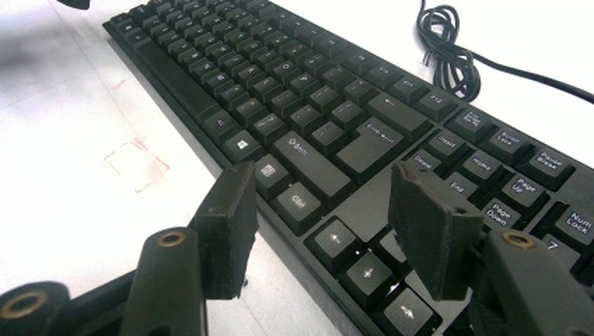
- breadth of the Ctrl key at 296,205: 0.021 m.
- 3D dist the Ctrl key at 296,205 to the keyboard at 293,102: 0.068 m.
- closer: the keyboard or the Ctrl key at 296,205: The Ctrl key.
